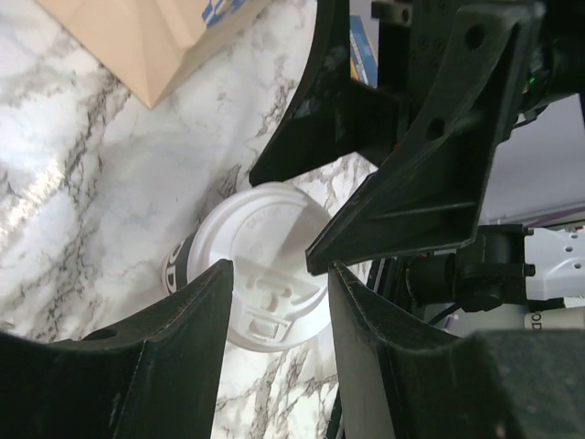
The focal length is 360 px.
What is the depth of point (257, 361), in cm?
30.5
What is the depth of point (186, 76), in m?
0.286
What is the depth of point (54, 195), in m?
0.229
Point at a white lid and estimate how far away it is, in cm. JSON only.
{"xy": [262, 228], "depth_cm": 18.4}
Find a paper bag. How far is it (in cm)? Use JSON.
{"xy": [151, 43], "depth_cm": 24.2}
